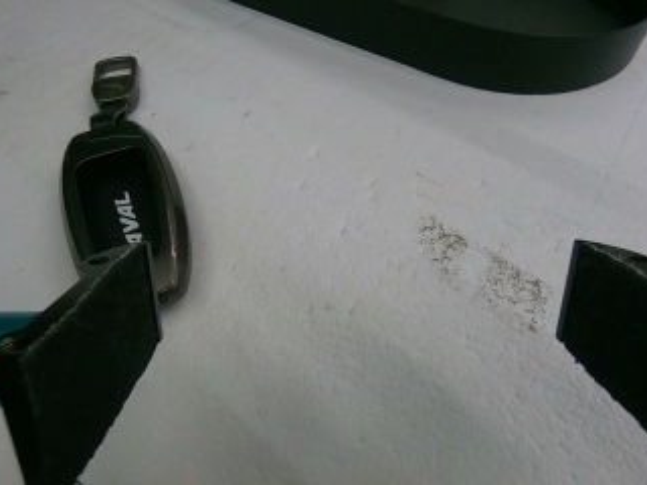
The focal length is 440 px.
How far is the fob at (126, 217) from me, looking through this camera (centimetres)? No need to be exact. About 16 cm from the camera.
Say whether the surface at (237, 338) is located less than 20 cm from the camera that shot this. yes
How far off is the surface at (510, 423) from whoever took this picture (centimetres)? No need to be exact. Roughly 13 cm from the viewpoint.
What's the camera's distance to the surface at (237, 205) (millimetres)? 172 mm.
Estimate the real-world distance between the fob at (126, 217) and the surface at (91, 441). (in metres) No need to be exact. It comes to 0.10 m.
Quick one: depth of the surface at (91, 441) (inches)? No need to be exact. Close to 3 in.
